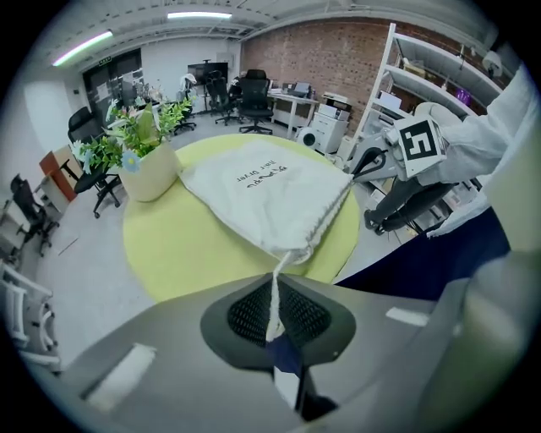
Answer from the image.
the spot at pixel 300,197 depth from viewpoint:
17.4 centimeters.
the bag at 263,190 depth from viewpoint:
17.4 centimeters.
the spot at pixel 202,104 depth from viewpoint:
322.9 centimeters.
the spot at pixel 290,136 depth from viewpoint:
216.3 centimeters.
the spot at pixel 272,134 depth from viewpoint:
228.5 centimeters.
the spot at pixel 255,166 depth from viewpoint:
22.0 centimeters.
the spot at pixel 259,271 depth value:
13.6 centimeters.
